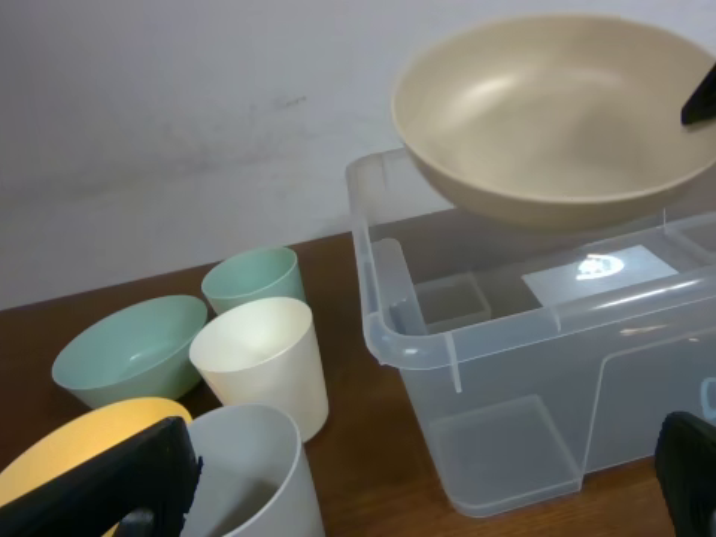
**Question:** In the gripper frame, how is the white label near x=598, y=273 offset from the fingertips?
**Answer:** 15.3 cm right, 12.5 cm down, 32.4 cm forward

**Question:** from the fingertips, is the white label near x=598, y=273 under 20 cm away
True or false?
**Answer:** false

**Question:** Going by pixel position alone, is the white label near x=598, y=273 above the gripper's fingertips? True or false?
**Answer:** true

